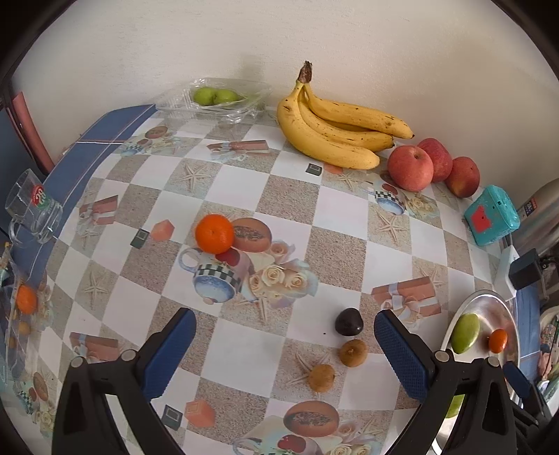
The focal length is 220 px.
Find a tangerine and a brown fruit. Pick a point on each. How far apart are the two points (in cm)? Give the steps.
Tangerine: pixel (214, 234), depth ≈ 19.2 cm
Brown fruit: pixel (354, 351), depth ≈ 16.2 cm
Gap across the image ≈ 16.0 cm
Depth gap = 19.2 − 16.2 = 3.0 cm
Total distance = √(gap across the image² + depth gap²) = √(16.0² + 3.0²) = 16.3 cm
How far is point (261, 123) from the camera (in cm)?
32.7
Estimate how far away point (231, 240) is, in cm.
20.4
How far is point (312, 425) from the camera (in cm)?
14.5
